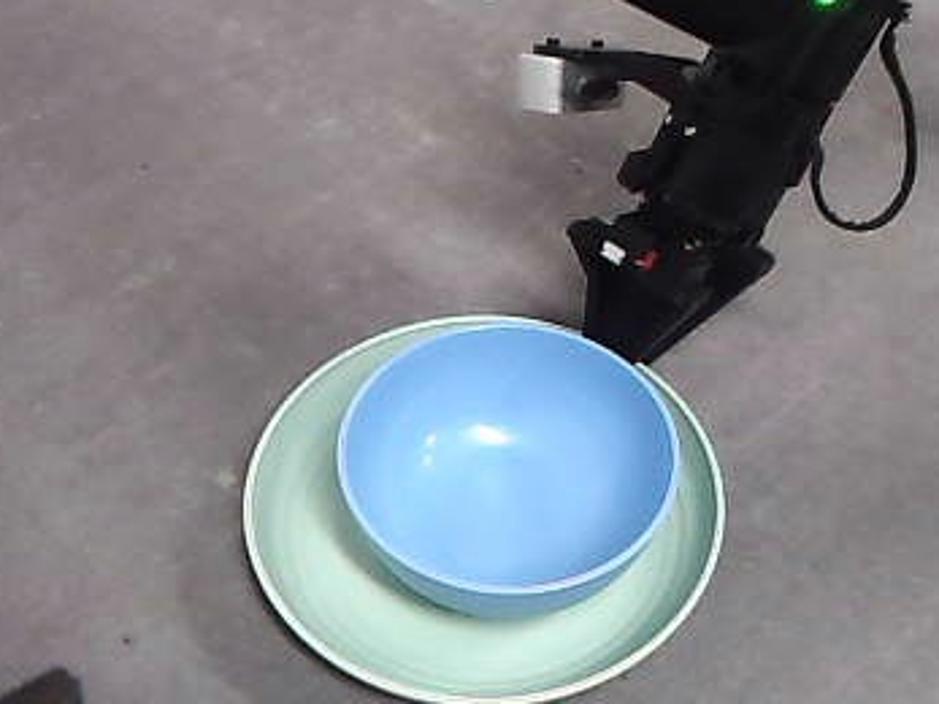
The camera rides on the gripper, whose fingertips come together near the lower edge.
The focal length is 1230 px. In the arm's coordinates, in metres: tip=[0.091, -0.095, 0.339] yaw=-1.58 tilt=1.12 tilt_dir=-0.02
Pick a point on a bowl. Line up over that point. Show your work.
Bowl: pixel (501, 461)
Where the gripper would land: below the picture
Gap right in the picture ≈ -0.016 m
Gap up in the picture ≈ 0.294 m
Picture right, in the arm's axes = (cos(yaw), sin(yaw)) = (cos(-1.58), sin(-1.58)) = (-0.009, -1.000)
Picture up, in the arm's axes = (-sin(yaw), cos(yaw)) = (1.000, -0.009)
Move = gap right * picture right + gap up * picture up = -0.016 * (-0.009, -1.000) + 0.294 * (1.000, -0.009) = (0.294, 0.013) m
Goal = tip + move = (0.091, -0.095) + (0.294, 0.013) = (0.385, -0.082) m
Length of the move = sqrt(0.294^2 + 0.013^2) = 0.294 m
Lined up already (within 0.02 m)? 0.294 >= 0.02, so no
